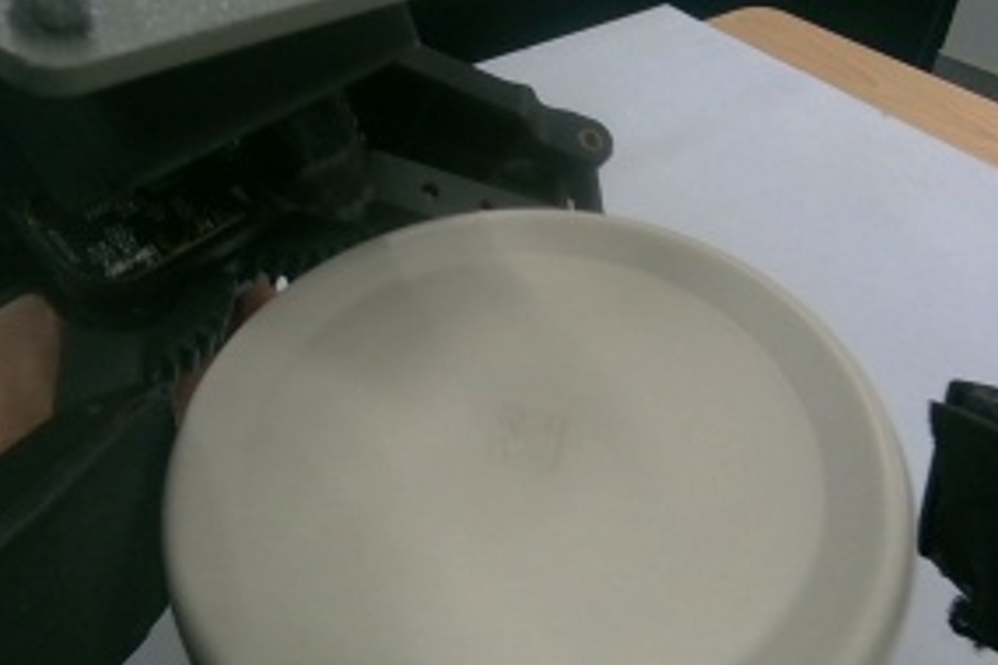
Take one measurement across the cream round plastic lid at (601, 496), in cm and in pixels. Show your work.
Physical size ≈ 7.2 cm
Edge pixels: (169, 496), (908, 496)
Size in the image = 908 - 169 = 739 px
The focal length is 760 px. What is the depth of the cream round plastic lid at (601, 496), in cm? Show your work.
Depth = focal length · physical size / size in the image = 760 · 7.2 / 739 = 7.4 cm
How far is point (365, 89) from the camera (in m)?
0.122
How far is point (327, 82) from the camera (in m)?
0.088
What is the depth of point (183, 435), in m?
0.079
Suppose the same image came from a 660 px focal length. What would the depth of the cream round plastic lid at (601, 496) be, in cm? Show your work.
Depth = focal length · physical size / size in the image = 660 · 7.2 / 739 = 6.4 cm
